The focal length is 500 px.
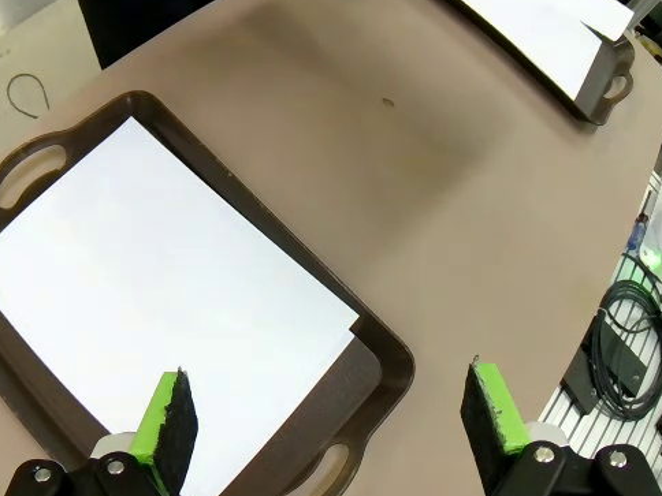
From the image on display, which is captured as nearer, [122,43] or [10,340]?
[10,340]

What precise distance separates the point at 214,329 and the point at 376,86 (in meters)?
0.333

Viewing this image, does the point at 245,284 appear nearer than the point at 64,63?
Yes

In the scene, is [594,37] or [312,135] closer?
[312,135]

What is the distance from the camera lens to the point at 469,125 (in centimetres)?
57.7

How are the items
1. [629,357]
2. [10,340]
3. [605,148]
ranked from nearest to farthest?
[10,340] → [605,148] → [629,357]

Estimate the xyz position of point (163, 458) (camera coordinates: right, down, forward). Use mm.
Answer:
(-38, 49, 103)

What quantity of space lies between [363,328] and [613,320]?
1.683 ft

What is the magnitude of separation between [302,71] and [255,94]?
0.066 m

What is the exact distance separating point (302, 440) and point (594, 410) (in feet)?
1.658

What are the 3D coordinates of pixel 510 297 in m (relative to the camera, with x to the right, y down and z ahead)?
(0.197, 0.055, 0.517)

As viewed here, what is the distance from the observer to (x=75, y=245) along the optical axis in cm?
40.8

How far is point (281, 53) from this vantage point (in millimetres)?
537

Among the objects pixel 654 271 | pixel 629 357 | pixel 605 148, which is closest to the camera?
pixel 605 148

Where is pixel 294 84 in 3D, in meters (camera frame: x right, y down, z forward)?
(-0.040, -0.182, 0.528)

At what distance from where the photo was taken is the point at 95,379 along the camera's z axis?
0.379 m

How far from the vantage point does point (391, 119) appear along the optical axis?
546 mm

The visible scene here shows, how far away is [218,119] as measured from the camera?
1.608 feet

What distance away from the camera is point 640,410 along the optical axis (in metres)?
0.672

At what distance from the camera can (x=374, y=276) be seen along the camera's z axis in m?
0.481

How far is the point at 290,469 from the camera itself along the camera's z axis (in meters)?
0.400

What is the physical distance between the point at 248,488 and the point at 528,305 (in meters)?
0.349

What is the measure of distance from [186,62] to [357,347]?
352mm
